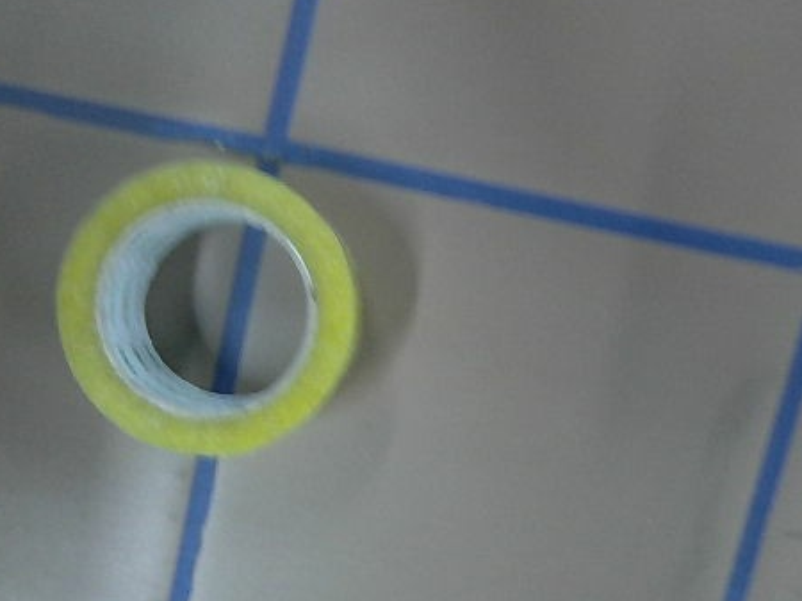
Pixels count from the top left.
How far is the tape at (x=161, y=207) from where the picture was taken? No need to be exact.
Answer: 30 centimetres
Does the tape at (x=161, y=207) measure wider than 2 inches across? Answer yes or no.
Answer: Yes
